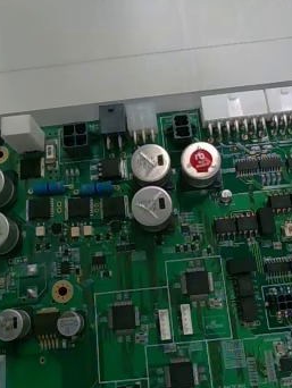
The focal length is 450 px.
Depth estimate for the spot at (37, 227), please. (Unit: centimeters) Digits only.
21.5
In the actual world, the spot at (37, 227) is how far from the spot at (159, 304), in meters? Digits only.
0.068
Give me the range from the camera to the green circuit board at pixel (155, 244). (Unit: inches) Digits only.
8.2
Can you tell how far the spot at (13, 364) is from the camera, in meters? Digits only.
0.200
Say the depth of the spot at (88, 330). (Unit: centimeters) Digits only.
20.2
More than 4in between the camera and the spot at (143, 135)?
yep
